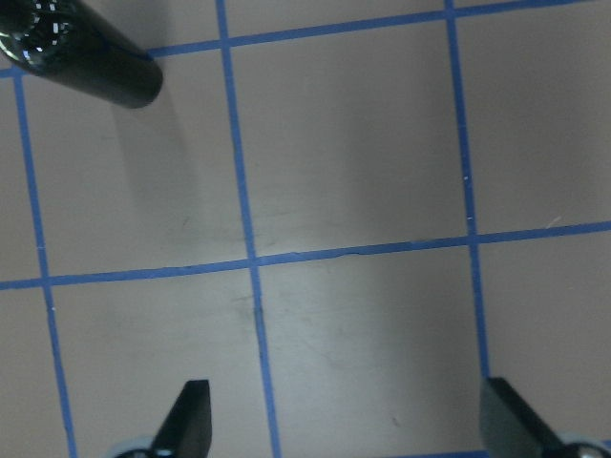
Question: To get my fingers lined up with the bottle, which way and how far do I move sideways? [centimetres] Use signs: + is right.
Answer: -19.7

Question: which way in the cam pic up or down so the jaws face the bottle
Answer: up

